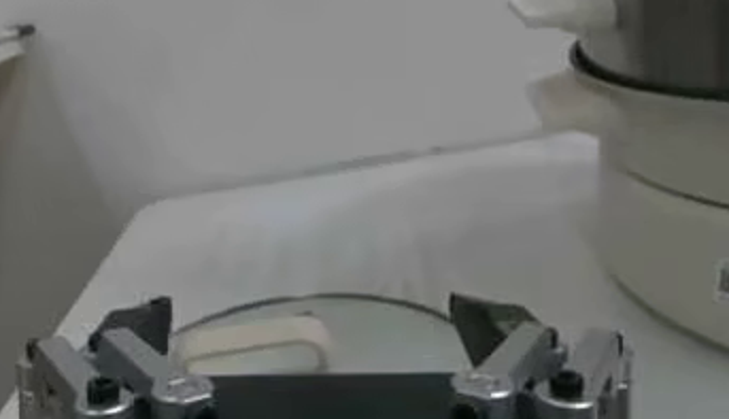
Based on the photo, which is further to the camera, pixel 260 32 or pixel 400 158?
pixel 400 158

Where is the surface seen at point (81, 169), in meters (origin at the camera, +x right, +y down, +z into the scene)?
(-0.319, -0.045, 0.755)

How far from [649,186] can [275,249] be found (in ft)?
1.019

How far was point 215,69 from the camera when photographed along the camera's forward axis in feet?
2.351

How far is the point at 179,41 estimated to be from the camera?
0.703 meters

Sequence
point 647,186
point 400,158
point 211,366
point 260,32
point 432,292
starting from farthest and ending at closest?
point 400,158 > point 260,32 > point 432,292 > point 647,186 > point 211,366

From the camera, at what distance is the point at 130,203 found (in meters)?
0.774

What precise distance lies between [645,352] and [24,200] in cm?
65.4

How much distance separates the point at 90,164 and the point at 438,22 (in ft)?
1.346

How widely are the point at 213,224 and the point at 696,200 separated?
1.417 ft

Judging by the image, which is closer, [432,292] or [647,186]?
[647,186]

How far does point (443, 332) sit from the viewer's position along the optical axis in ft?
1.506

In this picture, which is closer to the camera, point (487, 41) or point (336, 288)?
point (336, 288)

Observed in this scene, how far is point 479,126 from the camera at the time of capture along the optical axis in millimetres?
754

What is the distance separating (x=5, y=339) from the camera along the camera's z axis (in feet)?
2.760

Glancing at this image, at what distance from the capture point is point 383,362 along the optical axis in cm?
44.0

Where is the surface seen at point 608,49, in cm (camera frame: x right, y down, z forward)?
(13.4, -8.9, 39.9)

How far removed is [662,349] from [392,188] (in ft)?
1.057

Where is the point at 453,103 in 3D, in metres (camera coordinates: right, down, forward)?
(0.091, -0.112, 0.743)

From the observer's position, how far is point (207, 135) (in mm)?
746

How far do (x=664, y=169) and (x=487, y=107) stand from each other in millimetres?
366

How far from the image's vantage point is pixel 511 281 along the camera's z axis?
1.668 ft

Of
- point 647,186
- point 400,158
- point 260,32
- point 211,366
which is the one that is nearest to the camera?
point 211,366
